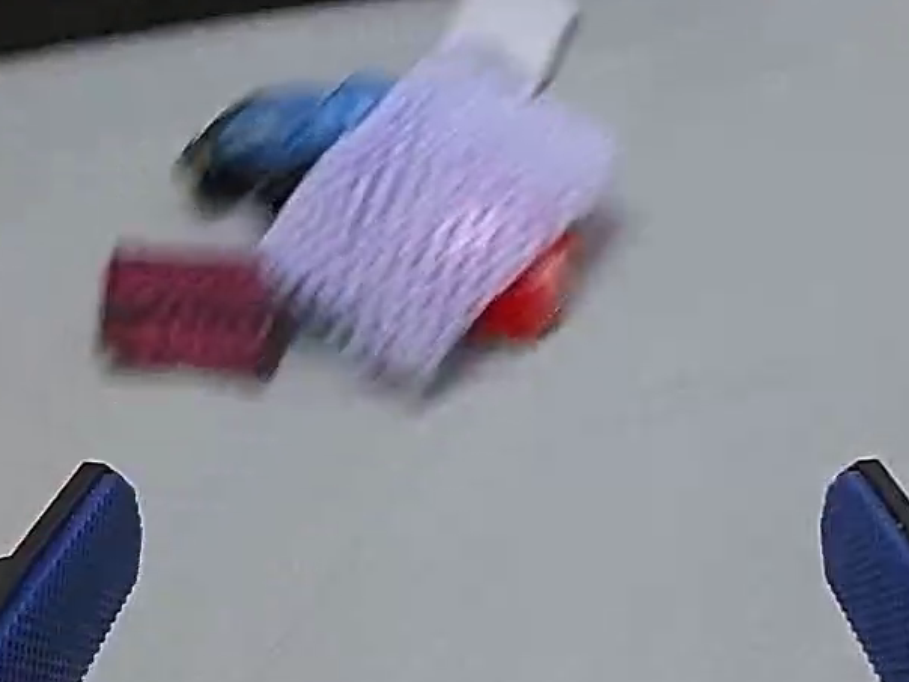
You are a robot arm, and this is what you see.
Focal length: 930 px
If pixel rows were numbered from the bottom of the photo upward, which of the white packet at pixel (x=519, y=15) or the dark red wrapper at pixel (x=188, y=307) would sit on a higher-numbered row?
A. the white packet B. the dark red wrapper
A
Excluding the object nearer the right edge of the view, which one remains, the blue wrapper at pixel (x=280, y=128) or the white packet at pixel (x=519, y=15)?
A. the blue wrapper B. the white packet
A
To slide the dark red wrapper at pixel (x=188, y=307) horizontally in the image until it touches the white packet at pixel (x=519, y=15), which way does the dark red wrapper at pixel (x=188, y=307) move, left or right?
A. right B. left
A
